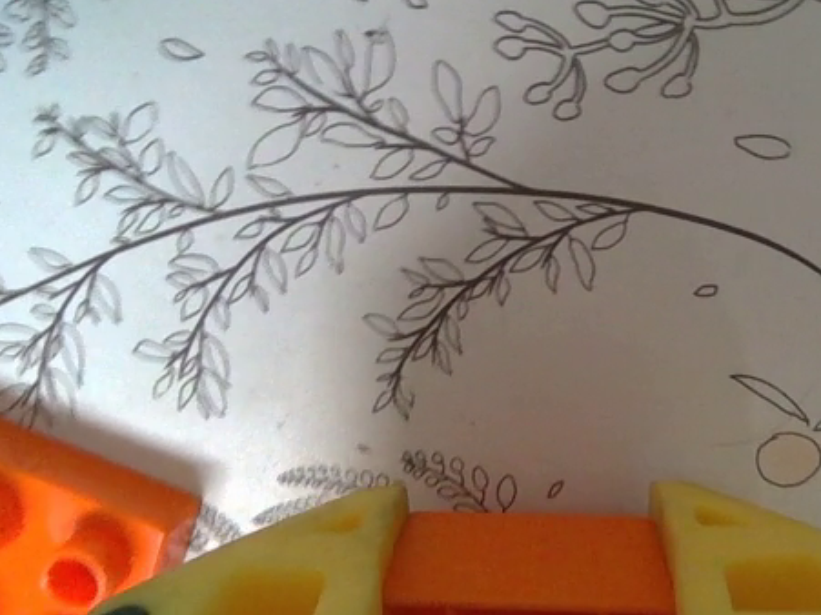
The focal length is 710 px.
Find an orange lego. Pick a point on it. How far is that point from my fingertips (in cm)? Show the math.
Where the fingertips would meet: at (524, 521), depth: about 9.3 cm
Orange lego: at (559, 601), depth: about 7.5 cm
Ahead = object depth - fingertip depth = 7.5 - 9.3 = -1.8 cm
Right of the fingertips: about 0.4 cm
Down from the fingertips: about 0.2 cm
Total distance = sqrt(ahead^2 + right^2 + down^2) = sqrt((-1.8)^2 + 0.4^2 + 0.2^2) = 1.9 cm
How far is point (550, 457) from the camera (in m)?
0.10
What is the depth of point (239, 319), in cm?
9.9
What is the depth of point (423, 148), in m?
0.09
